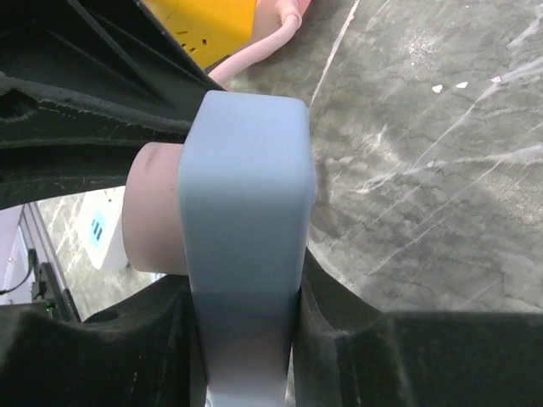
The spot at [384, 78] is it farther from camera than the spot at [496, 62]?

yes

What distance is the spot at [386, 200] from the camera at? (Unit: cm) Answer in a sentence.

That's 18.2cm.

Is the spot at [111, 247] at less than 81cm from the camera?

yes

Could you estimate how far the spot at [465, 108] is from the camera? (Unit: cm) Tell me briefly.

16.1cm.

